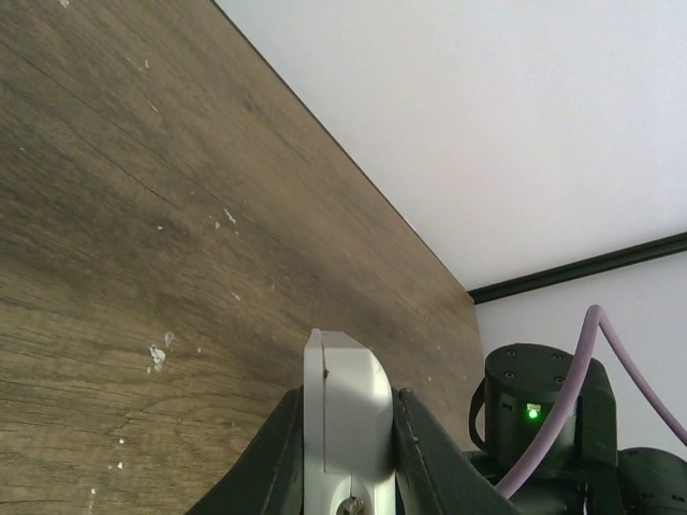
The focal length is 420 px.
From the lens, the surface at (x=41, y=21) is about 26 centimeters away.
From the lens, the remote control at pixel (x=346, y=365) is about 8 centimeters away.
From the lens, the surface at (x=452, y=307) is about 84 centimeters away.
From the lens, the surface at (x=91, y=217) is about 25 centimeters away.
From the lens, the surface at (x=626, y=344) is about 83 centimeters away.
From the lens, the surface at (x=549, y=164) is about 69 centimeters away.
